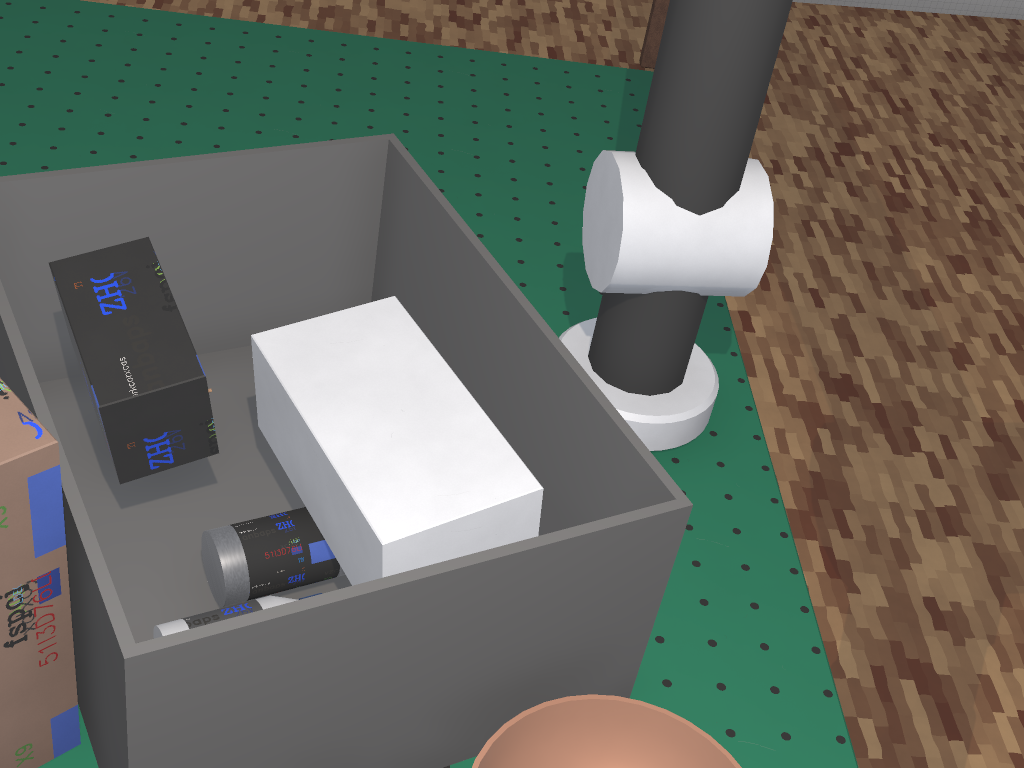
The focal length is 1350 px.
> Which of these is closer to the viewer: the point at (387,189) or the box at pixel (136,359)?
the box at pixel (136,359)
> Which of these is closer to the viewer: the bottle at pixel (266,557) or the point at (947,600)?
the bottle at pixel (266,557)
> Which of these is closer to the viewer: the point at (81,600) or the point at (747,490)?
the point at (81,600)
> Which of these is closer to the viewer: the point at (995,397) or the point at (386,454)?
the point at (386,454)
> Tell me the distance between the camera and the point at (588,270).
38.4 inches
